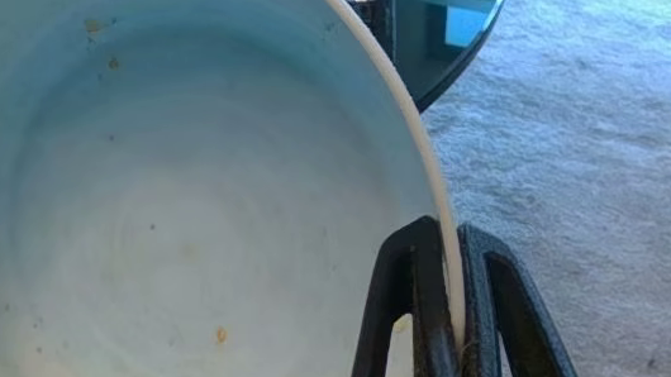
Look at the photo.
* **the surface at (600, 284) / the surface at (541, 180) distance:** 214 mm.
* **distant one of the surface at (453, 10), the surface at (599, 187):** The surface at (599, 187).
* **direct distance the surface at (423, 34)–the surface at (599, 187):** 592 mm.
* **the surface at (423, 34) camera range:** 686 mm.
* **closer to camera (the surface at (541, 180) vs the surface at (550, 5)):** The surface at (541, 180).
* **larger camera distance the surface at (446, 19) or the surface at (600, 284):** The surface at (600, 284).
